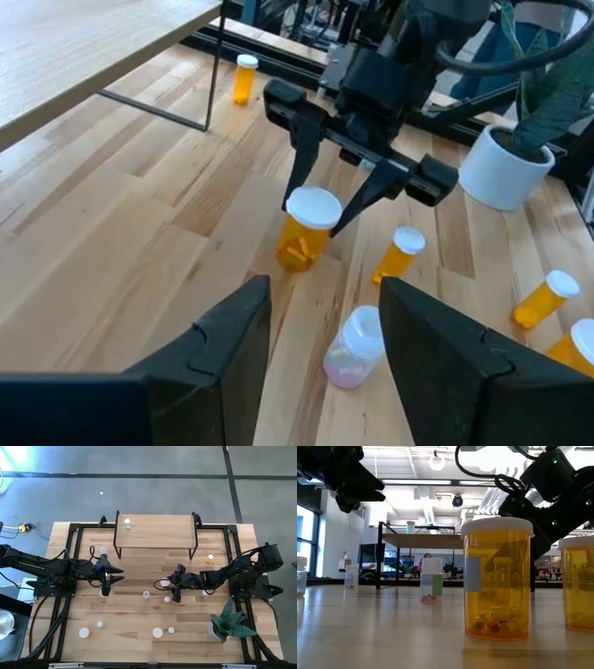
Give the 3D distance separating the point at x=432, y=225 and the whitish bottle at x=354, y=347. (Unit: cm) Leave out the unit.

25.0

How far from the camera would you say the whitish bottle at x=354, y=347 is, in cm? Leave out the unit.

26.3

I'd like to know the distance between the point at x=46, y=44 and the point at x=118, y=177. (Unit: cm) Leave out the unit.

15.6

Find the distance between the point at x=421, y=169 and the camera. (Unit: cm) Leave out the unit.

35.7

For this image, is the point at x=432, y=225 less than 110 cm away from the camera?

Yes

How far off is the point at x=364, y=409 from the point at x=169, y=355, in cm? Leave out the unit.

25.7

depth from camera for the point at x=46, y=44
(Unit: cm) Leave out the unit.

25.1

